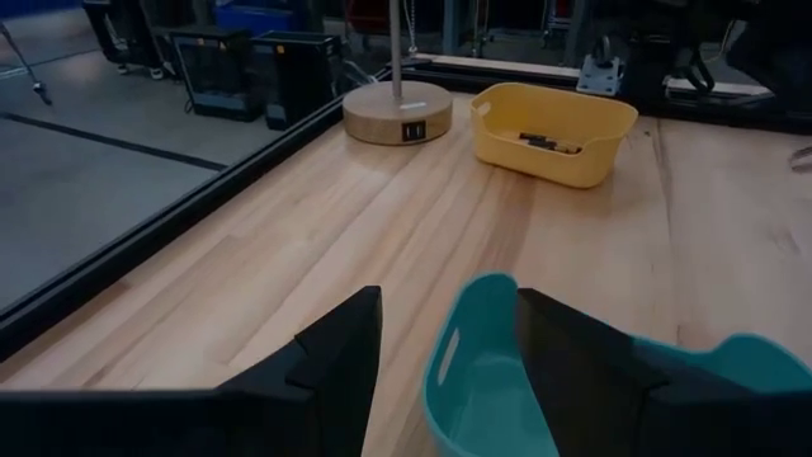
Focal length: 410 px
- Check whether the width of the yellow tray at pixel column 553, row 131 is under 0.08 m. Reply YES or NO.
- NO
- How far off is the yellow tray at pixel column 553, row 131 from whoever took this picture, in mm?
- roughly 471 mm
